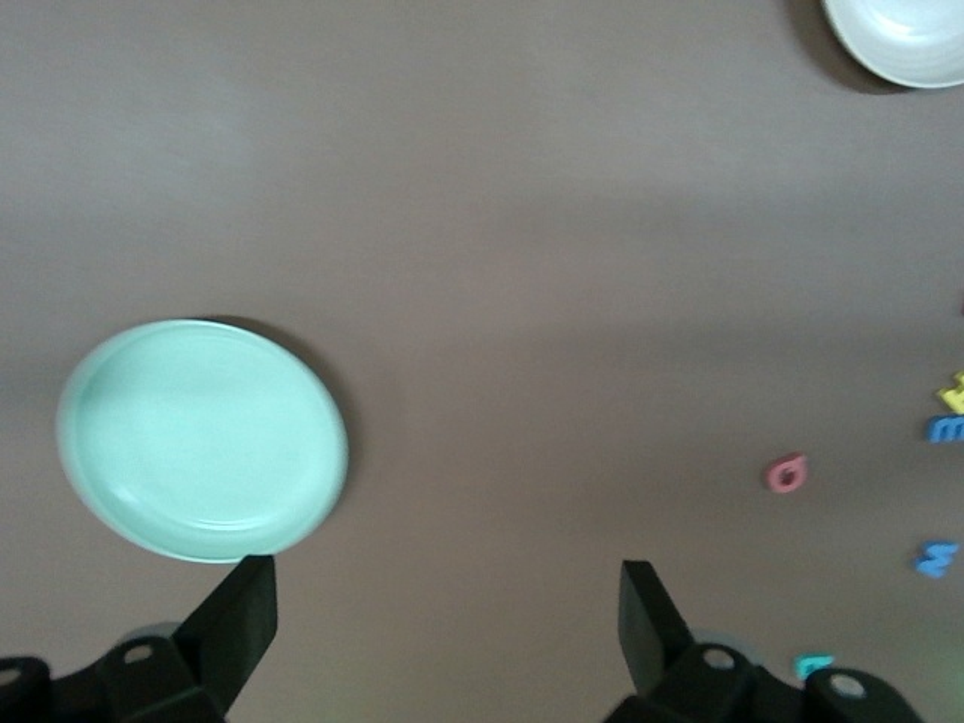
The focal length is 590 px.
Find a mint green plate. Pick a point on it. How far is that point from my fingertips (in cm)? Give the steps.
Where the fingertips would meet: at (450, 588), depth ≈ 16.4 cm
Mint green plate: at (202, 440), depth ≈ 45.5 cm
Ahead = object depth - fingertip depth = 45.5 - 16.4 = 29.1 cm
Right of the fingertips ≈ -21.2 cm
Down from the fingertips ≈ -0.5 cm
Total distance = √(ahead² + right² + down²) = √(29.1² + (-21.2)² + (-0.5)²) = 36.0 cm
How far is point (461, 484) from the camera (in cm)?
49.5
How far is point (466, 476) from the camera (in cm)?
49.3
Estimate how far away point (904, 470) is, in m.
0.544
